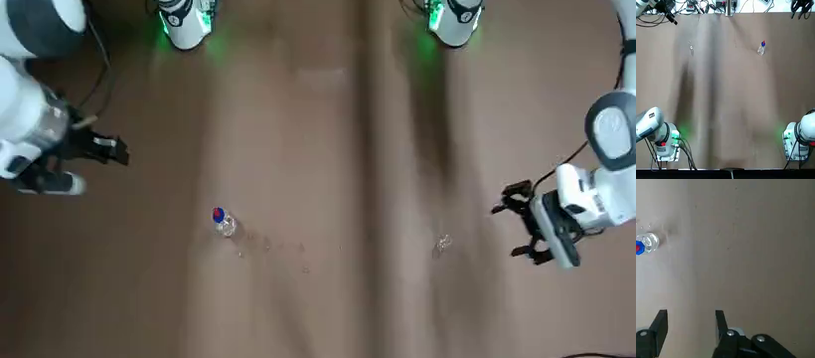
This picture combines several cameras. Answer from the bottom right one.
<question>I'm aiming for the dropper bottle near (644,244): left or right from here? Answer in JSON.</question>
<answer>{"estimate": "left"}</answer>
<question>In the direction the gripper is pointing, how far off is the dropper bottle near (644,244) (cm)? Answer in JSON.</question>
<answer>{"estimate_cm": 27.1}</answer>
